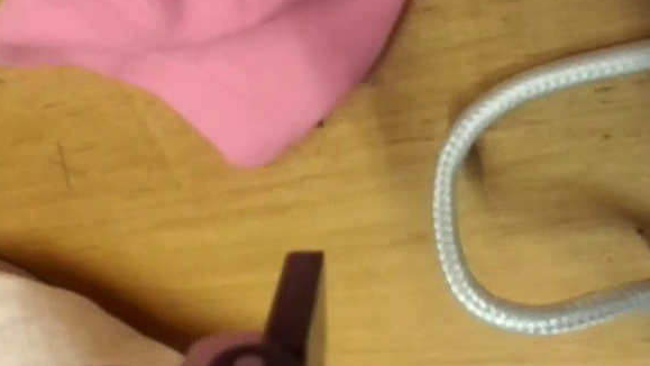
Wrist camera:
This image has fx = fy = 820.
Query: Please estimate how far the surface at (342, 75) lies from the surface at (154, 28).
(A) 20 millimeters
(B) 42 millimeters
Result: (B)
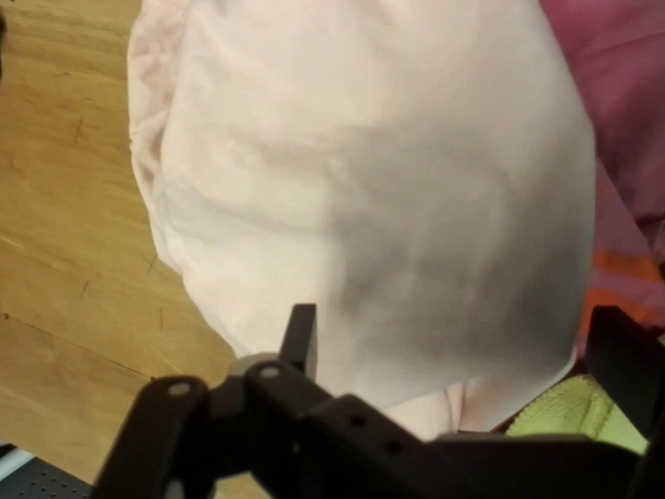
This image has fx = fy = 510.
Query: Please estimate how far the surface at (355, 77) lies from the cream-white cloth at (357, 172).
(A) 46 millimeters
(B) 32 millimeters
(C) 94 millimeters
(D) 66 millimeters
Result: (B)
